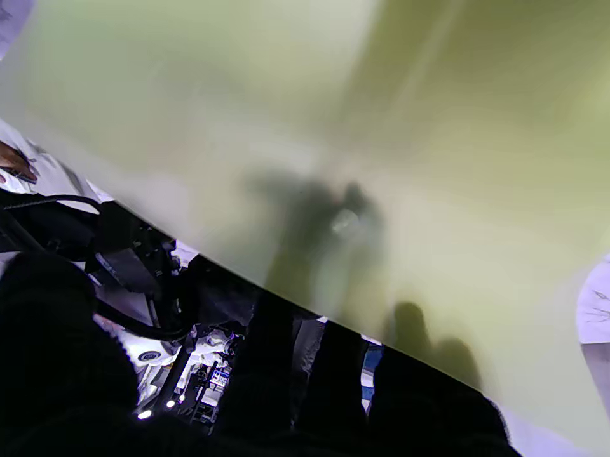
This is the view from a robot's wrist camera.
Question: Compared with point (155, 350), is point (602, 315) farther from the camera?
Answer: yes

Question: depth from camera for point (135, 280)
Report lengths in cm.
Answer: 19

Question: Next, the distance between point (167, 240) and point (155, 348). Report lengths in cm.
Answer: 7

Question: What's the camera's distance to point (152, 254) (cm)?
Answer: 19

